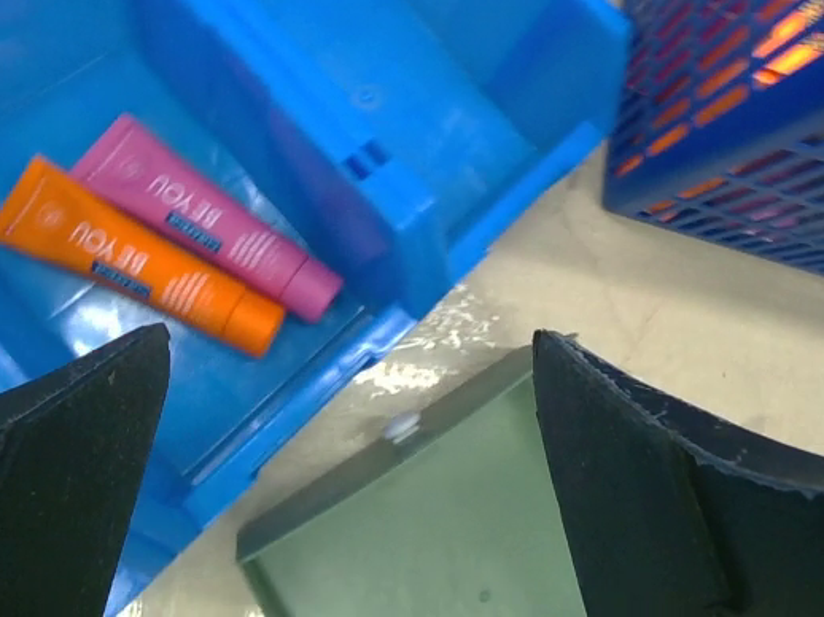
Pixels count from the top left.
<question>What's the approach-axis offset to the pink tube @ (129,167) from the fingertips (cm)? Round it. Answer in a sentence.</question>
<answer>In the gripper's forward direction, the gap from the tips to the pink tube @ (129,167) measures 16 centimetres.</answer>
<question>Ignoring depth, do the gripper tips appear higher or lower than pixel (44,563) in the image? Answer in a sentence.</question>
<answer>In the image, the gripper tips appear higher than pixel (44,563).</answer>
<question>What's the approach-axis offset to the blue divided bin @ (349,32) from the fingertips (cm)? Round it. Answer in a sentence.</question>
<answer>In the gripper's forward direction, the gap from the tips to the blue divided bin @ (349,32) measures 27 centimetres.</answer>
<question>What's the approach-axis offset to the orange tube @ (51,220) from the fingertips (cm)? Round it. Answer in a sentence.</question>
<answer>In the gripper's forward direction, the gap from the tips to the orange tube @ (51,220) measures 13 centimetres.</answer>
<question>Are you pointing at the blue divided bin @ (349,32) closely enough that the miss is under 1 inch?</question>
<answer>No.</answer>
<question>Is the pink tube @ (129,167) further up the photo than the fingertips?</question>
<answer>Yes.</answer>
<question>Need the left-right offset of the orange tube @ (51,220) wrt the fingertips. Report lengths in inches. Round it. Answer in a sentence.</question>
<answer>Measured left/right from the fingertips, the orange tube @ (51,220) sits 6 inches left.</answer>
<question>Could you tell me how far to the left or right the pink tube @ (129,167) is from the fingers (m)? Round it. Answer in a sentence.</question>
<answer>Measured sideways from the fingers, the position of the pink tube @ (129,167) is 0.12 metres left.</answer>
